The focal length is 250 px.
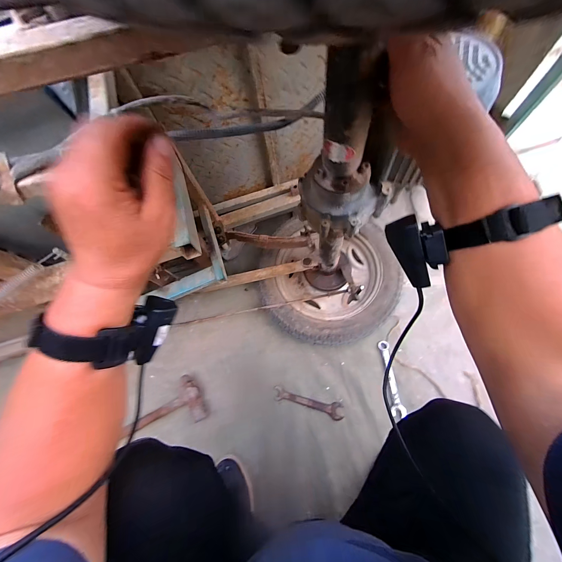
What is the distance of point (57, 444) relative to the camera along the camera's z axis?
0.606ft

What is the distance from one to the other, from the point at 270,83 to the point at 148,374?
31.78 inches

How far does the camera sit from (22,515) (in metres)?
0.167

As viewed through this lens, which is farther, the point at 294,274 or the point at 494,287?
the point at 294,274

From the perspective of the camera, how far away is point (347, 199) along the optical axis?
1.219ft

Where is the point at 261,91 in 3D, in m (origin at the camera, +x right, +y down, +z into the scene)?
(-0.041, -0.407, 0.528)

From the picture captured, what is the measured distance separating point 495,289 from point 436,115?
0.148 metres

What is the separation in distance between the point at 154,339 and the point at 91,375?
0.215 feet

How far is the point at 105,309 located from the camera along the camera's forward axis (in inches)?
7.88

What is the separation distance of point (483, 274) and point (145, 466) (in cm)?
44.8

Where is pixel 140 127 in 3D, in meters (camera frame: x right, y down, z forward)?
(-0.099, -0.108, 0.172)

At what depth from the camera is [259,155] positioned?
0.712 metres

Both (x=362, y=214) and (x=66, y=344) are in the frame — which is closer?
(x=66, y=344)

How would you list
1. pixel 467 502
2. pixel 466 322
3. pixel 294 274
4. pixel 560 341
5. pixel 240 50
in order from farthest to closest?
pixel 294 274
pixel 240 50
pixel 467 502
pixel 466 322
pixel 560 341

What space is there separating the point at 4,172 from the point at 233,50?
43.1cm

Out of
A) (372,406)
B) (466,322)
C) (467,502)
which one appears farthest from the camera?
(372,406)

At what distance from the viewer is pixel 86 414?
0.662 feet

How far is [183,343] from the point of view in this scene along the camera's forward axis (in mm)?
746

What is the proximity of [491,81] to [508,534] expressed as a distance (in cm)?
49.2

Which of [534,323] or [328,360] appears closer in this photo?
[534,323]

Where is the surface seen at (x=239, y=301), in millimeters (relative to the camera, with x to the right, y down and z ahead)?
(-144, 72, 853)

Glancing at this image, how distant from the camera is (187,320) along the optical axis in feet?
2.644

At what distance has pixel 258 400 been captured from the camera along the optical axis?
2.250ft
